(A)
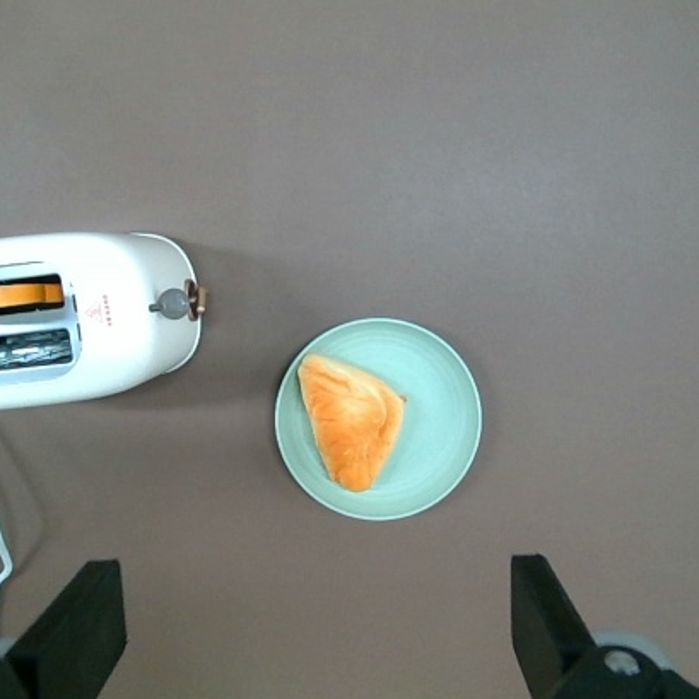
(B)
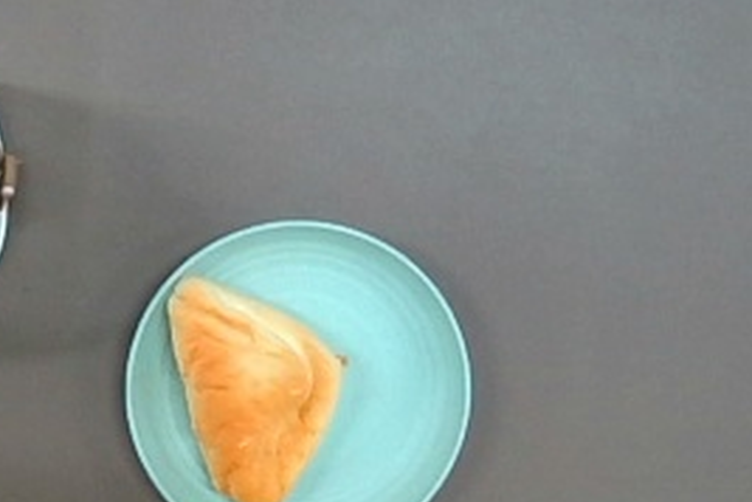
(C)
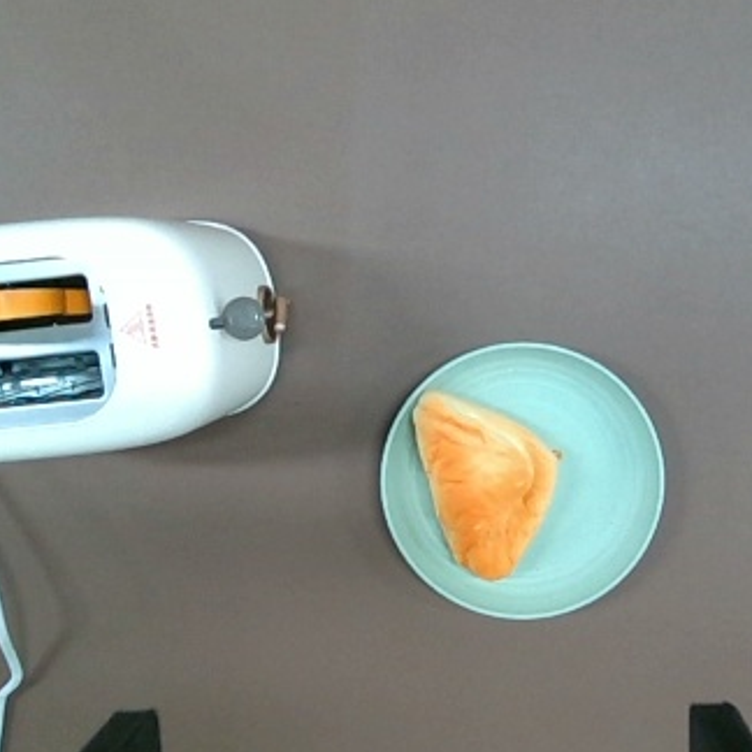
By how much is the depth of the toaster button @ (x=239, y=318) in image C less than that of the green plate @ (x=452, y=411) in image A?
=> 15.0 cm.
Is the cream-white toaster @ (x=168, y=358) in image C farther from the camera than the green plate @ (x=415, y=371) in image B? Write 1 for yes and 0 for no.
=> 0
